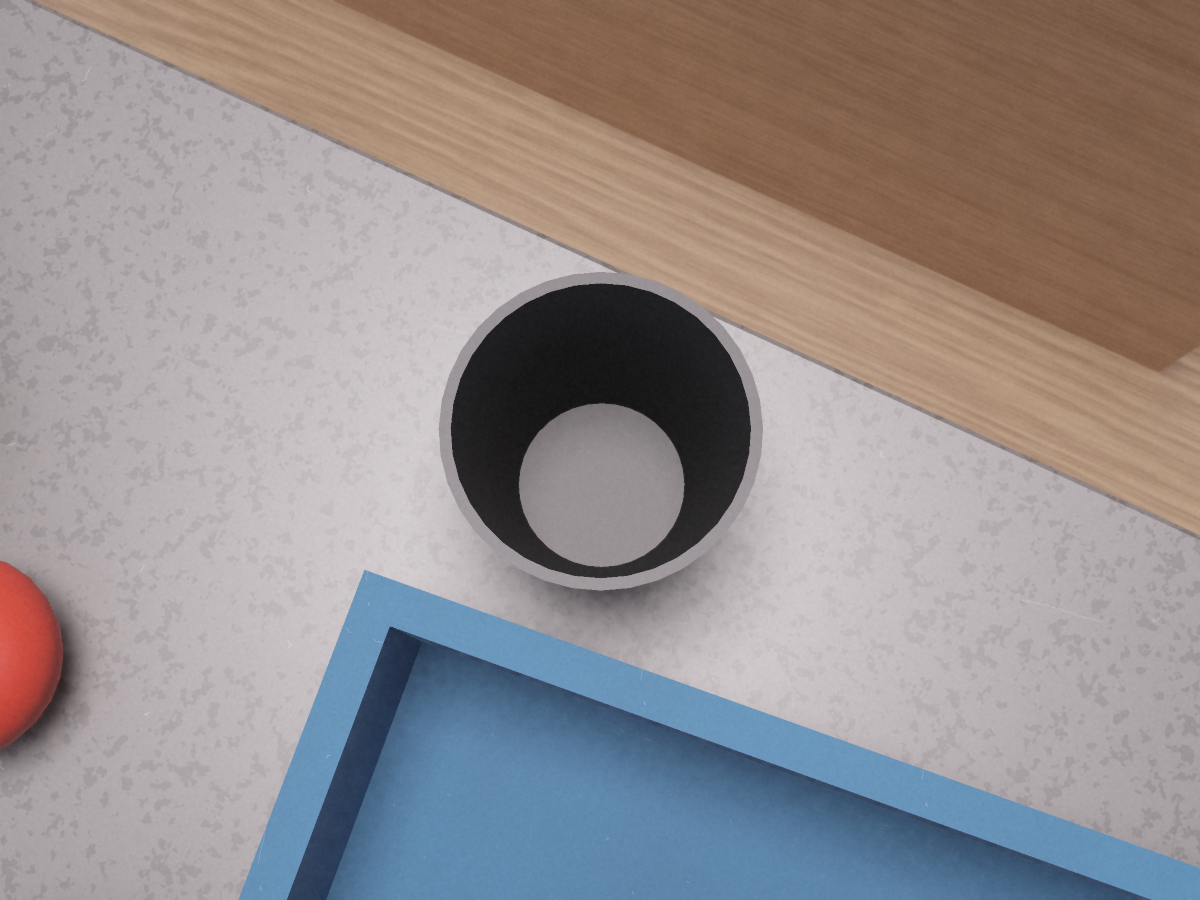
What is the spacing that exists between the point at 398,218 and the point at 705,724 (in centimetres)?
19.8

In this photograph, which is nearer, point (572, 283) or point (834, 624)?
point (572, 283)

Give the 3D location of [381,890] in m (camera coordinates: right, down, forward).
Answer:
(-0.064, 0.129, 0.458)

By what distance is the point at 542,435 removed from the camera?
481mm

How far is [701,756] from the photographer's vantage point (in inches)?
18.31

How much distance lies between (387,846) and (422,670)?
0.052m

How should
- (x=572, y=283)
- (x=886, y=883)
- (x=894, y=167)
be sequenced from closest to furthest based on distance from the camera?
(x=572, y=283) < (x=886, y=883) < (x=894, y=167)

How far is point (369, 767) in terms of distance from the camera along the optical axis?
452mm

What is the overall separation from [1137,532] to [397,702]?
23.0cm

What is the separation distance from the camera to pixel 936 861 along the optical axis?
18.09 inches

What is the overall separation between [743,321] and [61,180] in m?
0.861

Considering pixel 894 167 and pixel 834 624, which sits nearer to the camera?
pixel 834 624

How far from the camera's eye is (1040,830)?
39.1cm

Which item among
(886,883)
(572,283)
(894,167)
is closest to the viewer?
(572,283)

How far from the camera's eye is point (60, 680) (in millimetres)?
472

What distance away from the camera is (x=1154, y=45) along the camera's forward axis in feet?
2.810

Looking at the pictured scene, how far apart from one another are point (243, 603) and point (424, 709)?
0.065 m

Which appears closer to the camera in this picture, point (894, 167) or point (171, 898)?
point (171, 898)

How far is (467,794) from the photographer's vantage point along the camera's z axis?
463 mm

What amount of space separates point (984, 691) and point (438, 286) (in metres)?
0.209

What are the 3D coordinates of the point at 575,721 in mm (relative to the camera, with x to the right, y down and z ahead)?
(-7, 81, 467)

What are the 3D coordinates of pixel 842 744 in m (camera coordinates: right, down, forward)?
(0.061, 0.074, 0.395)

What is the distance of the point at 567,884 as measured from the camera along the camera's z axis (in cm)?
45.9
